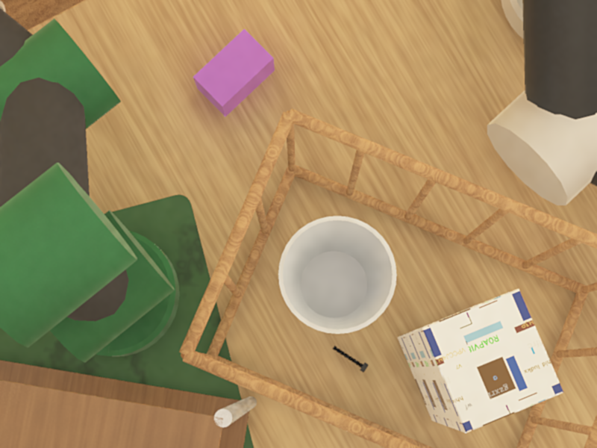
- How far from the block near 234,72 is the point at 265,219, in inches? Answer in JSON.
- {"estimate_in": 5.4}
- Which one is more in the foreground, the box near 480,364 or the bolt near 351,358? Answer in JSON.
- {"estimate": "box"}
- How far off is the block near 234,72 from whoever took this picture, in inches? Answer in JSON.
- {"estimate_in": 34.7}
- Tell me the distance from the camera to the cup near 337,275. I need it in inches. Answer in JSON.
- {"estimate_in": 35.0}
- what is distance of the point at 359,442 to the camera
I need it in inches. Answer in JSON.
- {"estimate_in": 34.5}
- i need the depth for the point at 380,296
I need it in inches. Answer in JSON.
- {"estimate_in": 32.5}
